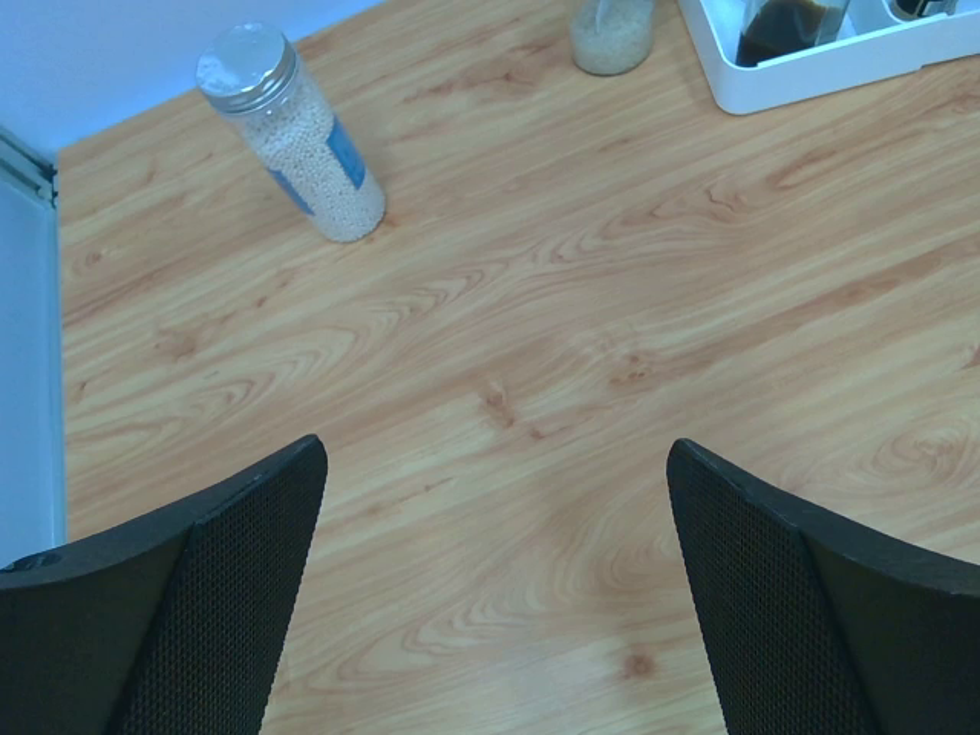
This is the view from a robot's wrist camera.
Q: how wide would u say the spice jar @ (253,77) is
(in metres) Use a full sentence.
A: To fit around the spice jar @ (253,77), the fingers should spread 0.055 m.
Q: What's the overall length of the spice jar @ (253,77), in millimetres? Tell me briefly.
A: Along its longest axis, the spice jar @ (253,77) measures 154 mm.
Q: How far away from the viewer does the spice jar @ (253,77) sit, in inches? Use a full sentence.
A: The range from the camera to the spice jar @ (253,77) is 13.0 in.
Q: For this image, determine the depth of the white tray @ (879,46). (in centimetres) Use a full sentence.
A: From the lens, the white tray @ (879,46) is about 38.4 cm away.
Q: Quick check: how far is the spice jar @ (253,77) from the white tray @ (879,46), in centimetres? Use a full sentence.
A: In the real scene, the spice jar @ (253,77) and the white tray @ (879,46) are separated by 39.1 cm, point to point.
